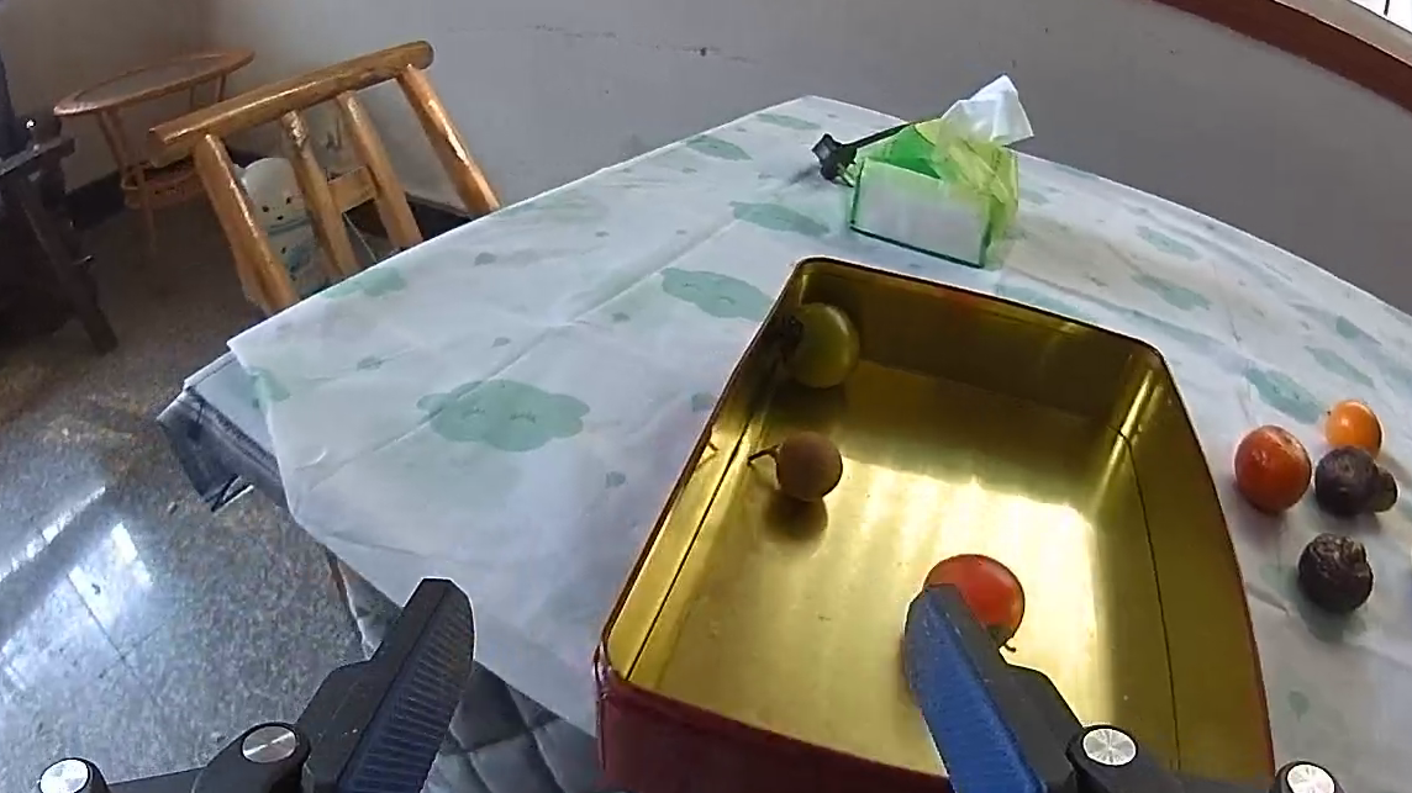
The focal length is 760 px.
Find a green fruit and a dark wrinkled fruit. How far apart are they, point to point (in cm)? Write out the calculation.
Green fruit: pixel (822, 360), depth ≈ 32.0 cm
Dark wrinkled fruit: pixel (1331, 560), depth ≈ 23.0 cm
Offset across the image ≈ 23.2 cm
Depth offset = 32.0 - 23.0 = 9.0 cm
Distance = √(offset across the image² + depth offset²) = √(23.2² + 9.0²) = 24.9 cm
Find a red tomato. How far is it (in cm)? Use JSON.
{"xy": [994, 593], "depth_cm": 20.9}
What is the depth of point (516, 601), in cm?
22.7
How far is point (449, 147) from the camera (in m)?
0.85
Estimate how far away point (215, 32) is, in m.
1.92
